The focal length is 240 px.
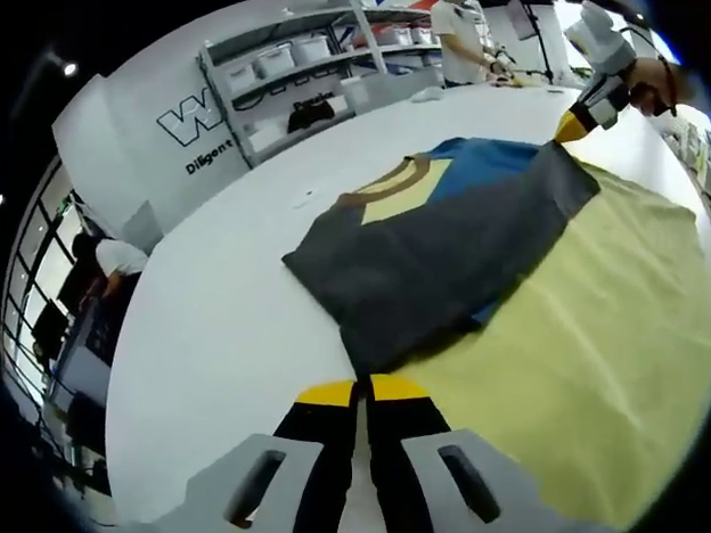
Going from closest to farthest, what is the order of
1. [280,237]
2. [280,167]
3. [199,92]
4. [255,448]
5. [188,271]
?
[255,448] → [280,237] → [188,271] → [280,167] → [199,92]

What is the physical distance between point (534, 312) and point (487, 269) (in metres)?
0.043

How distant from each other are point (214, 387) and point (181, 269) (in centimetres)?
31.1

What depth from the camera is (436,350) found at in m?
0.118

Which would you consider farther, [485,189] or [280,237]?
[280,237]

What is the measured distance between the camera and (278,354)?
157 millimetres

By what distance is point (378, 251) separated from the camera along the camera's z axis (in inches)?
7.43

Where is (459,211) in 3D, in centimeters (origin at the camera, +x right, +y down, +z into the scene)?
(9.0, -4.8, 19.1)

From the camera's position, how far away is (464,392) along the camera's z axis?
0.097 m

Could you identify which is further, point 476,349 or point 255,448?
point 476,349

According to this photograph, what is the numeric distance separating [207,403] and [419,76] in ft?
5.406

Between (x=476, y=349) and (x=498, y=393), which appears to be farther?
(x=476, y=349)

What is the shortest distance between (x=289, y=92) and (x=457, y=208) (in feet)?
9.004

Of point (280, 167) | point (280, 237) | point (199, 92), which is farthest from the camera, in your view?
point (199, 92)

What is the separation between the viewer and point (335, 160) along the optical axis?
453 mm

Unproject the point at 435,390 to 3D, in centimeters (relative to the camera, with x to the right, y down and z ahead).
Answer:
(3.9, 6.1, 10.3)

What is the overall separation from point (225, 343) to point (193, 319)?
88mm

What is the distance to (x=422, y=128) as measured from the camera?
450mm

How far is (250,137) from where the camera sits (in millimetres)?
1558

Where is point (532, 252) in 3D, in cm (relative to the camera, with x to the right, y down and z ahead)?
(12.2, -1.0, 13.4)

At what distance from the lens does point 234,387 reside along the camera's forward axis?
0.147m

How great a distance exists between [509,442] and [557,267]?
11.6 centimetres

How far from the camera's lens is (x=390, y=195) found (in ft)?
0.832
